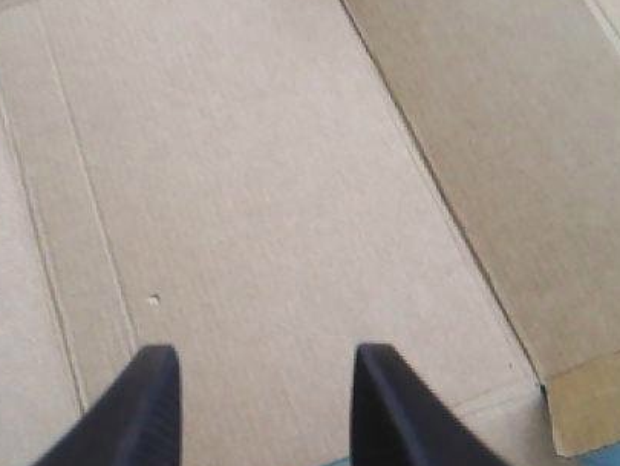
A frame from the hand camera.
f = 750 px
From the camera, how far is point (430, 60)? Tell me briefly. Around 15 inches.
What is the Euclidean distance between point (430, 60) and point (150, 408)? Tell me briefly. About 12 inches.
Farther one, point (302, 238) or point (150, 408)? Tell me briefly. The more distant is point (302, 238).
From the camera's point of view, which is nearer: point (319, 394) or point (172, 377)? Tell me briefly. Point (172, 377) is in front.
